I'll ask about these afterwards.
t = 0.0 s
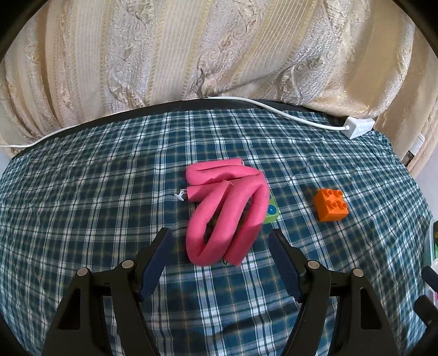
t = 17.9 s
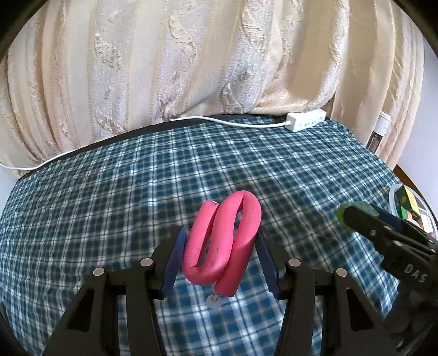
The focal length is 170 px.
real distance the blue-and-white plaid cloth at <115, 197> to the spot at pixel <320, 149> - 418 mm.
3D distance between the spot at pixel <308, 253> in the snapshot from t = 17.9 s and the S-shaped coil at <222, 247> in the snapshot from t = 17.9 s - 132 mm.
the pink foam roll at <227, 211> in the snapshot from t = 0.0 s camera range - 121 mm.
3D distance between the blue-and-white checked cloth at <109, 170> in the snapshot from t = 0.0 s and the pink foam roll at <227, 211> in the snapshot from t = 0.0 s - 163 mm.
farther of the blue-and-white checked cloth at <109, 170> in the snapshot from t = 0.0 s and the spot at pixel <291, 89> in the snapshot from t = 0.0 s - The spot at pixel <291, 89> in the snapshot from t = 0.0 s.
